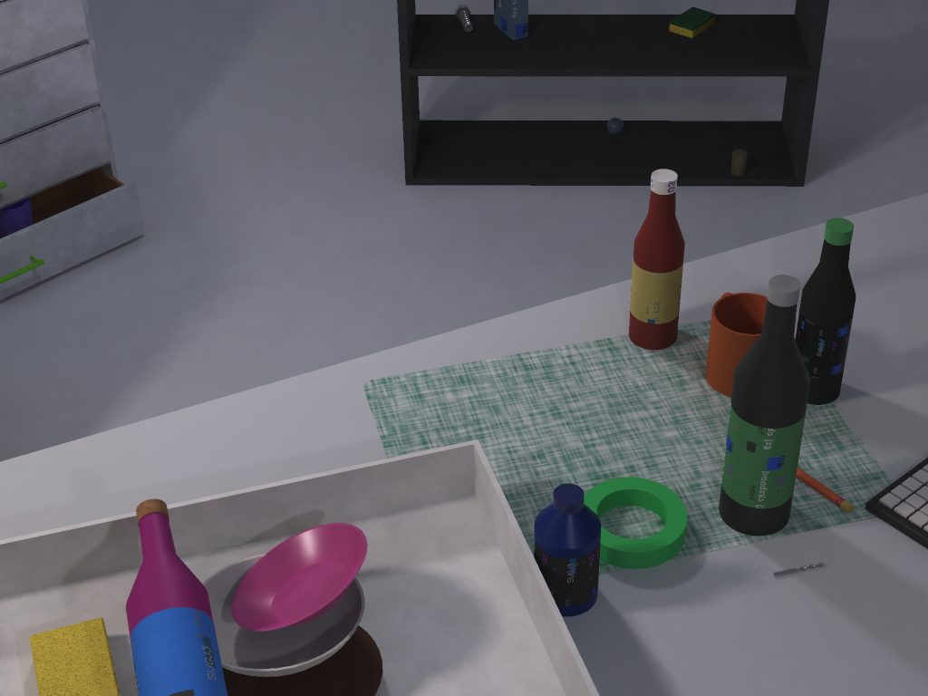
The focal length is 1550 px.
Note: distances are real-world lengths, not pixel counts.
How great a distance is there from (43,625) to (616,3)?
301.6cm

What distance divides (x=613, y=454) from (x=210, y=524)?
0.459 meters

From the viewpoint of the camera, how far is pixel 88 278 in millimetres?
3189

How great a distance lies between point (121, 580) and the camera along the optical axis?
1602 mm

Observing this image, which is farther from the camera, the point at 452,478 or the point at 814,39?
the point at 814,39

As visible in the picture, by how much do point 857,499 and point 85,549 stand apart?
0.823 metres

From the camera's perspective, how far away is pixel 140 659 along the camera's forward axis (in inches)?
53.76

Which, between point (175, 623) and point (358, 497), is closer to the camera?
point (175, 623)

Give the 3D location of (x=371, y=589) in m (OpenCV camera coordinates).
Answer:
(-0.095, 0.248, 1.586)

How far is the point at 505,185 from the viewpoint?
3452 mm

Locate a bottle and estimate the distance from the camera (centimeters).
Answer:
[657, 268], 182.8 centimeters

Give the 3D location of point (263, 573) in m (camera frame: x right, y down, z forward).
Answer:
(-0.200, 0.225, 1.542)

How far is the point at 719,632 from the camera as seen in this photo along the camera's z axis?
1.537m

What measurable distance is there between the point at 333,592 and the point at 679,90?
255.1 centimetres

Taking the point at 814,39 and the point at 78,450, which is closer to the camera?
the point at 78,450

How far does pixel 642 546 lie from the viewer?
1.600 meters

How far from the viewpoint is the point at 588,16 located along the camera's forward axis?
346.9 centimetres

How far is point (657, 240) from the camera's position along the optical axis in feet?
5.945
